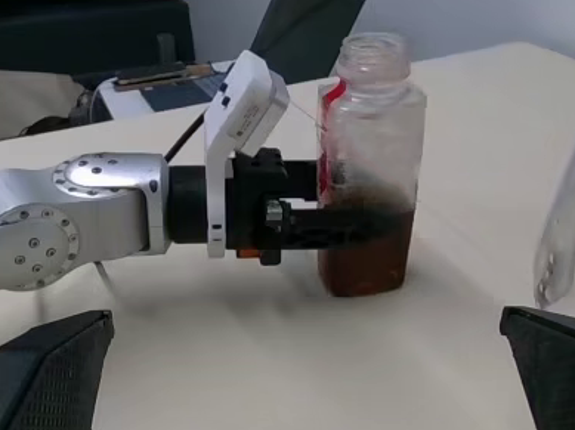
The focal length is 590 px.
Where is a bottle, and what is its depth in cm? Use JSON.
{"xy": [373, 111], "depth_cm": 32.7}
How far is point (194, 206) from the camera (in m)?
0.344
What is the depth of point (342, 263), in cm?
38.2
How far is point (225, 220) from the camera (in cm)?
34.3
